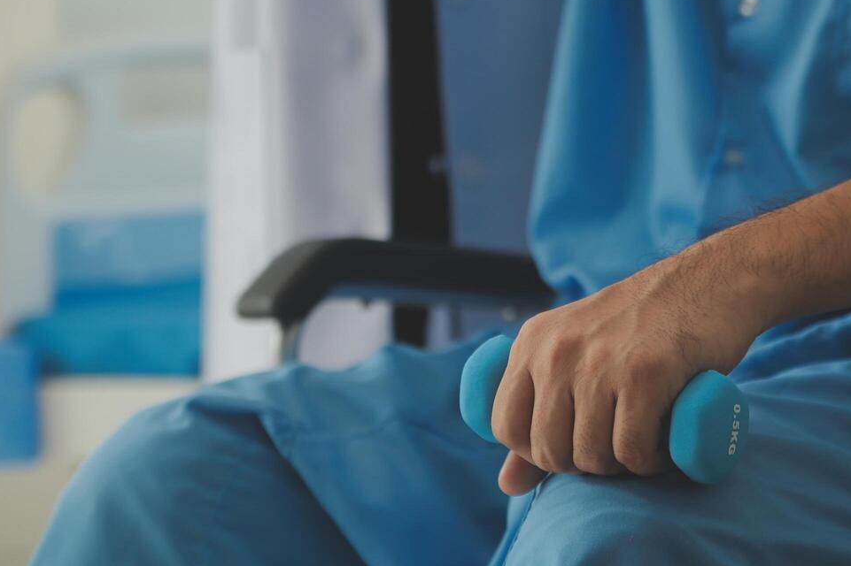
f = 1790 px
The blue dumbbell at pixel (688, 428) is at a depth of 96.5 centimeters.
